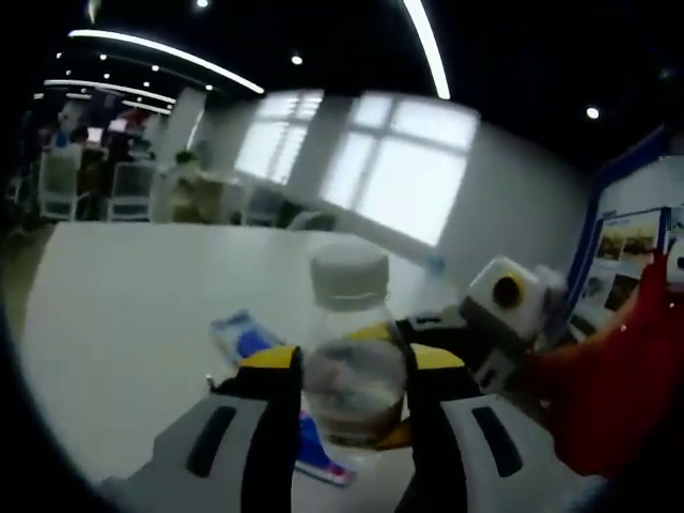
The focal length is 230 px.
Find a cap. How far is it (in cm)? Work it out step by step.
Position in the image: (348, 274)
Endpoints: (311, 277), (388, 277)
Span in pixels = 388 − 311 = 77 px
Physical span ≈ 2.9 cm
Distance from the camera = focal length × physical span ÷ span in pixels = 230 × 2.9 ÷ 77 = 8.7 cm
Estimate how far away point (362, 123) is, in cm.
275.0
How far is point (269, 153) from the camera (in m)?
3.54
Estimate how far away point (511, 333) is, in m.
0.13
